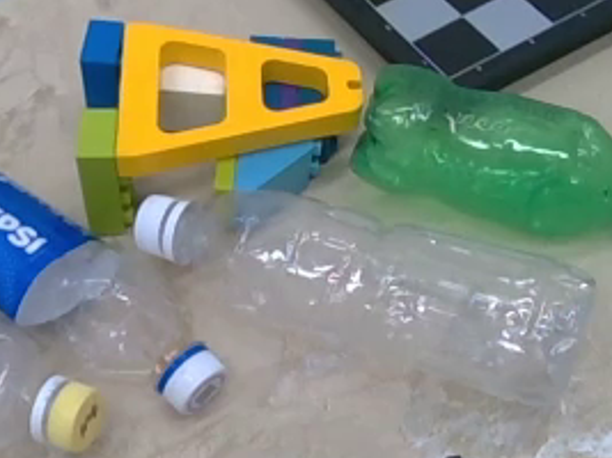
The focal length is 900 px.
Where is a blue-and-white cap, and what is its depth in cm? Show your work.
Pixel: (189, 376)
Endpoints: (165, 403), (214, 355)
Apparent size = sqrt((214 - 165)**2 + (403 - 355)**2) = 69 px
Actual size ~ 3.1 cm
Depth = focal length * actual size / apparent size = 900 * 3.1 / 69 = 40.4 cm
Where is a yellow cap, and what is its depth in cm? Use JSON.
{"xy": [67, 413], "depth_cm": 38.3}
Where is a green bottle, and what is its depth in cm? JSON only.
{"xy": [500, 149], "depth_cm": 41.7}
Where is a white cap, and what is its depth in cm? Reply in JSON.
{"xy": [163, 230], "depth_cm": 43.5}
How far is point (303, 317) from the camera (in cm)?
44.1
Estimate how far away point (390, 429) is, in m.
0.407
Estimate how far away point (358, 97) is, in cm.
45.2
